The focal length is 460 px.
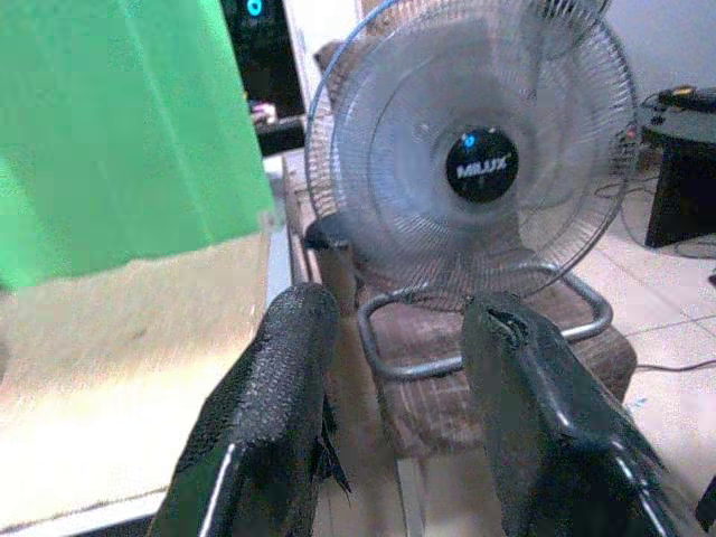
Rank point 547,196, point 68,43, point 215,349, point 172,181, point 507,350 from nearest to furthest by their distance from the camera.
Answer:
point 507,350 < point 215,349 < point 68,43 < point 172,181 < point 547,196

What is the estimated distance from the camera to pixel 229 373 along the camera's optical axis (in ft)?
0.229

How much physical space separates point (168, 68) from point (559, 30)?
0.442 metres

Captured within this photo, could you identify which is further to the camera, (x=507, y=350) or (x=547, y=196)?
(x=547, y=196)

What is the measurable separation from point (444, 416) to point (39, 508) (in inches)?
20.07

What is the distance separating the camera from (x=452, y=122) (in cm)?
54.0

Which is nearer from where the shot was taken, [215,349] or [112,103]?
[215,349]

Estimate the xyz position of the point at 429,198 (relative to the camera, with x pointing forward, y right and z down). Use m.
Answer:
(0.566, 0.086, -0.089)

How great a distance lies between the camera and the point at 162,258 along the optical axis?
1.692 feet

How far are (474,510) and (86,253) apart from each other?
789mm

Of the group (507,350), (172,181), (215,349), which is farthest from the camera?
(172,181)

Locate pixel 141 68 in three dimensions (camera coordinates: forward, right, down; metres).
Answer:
(0.428, -0.205, -0.190)

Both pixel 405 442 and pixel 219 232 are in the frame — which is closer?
pixel 219 232

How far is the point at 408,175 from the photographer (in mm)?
559

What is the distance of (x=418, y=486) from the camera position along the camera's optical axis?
0.786 meters

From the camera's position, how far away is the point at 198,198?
0.500m

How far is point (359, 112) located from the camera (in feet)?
1.813

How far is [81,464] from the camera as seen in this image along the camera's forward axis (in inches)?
10.79

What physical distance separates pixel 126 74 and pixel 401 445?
1.925ft

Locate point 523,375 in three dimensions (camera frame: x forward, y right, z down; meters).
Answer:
(0.069, 0.025, 0.016)

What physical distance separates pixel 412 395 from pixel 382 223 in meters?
0.251

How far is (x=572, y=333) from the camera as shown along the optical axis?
0.666m
